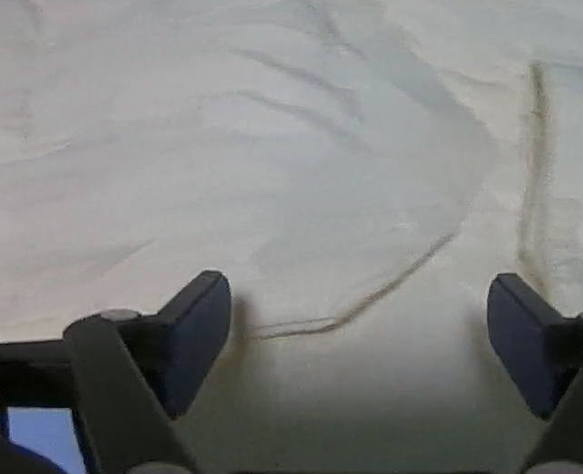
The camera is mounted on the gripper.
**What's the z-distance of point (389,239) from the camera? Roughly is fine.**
About 8 inches from the camera.

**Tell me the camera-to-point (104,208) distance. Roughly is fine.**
I'd estimate 8 inches.

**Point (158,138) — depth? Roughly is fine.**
Its depth is about 9 inches.

